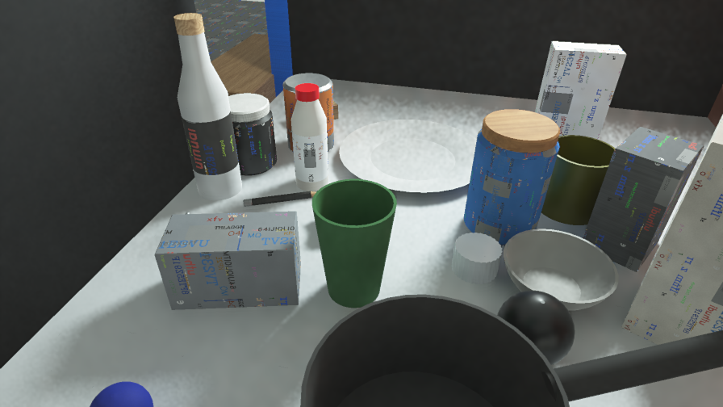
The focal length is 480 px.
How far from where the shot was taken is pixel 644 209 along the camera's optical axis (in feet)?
1.644

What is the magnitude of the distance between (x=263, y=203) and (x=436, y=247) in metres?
0.237

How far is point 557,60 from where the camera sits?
2.090 ft

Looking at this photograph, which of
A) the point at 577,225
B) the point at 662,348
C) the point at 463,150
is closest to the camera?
the point at 662,348

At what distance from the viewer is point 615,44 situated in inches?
33.50

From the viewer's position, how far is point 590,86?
25.55 inches

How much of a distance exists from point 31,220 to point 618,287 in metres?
0.789

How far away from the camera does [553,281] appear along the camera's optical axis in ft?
1.698

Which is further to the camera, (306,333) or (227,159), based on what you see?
(227,159)

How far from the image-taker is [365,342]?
0.384m

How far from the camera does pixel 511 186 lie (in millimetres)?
519

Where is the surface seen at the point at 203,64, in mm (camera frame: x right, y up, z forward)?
(-184, 163, 555)

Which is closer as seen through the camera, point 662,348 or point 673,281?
point 662,348

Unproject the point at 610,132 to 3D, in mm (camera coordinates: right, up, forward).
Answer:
(433, 124, 827)

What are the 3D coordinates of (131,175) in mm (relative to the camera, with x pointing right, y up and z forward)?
(-435, 53, 897)

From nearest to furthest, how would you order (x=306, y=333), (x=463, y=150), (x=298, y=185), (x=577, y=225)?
(x=306, y=333)
(x=577, y=225)
(x=298, y=185)
(x=463, y=150)

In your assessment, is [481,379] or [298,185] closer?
[481,379]

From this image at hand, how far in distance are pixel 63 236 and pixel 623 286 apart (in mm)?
801

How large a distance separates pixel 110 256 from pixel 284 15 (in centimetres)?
116.1

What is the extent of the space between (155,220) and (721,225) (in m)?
0.593

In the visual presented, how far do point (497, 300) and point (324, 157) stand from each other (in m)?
0.292

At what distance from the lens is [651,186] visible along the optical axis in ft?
1.595

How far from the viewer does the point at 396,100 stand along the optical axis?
0.930 metres
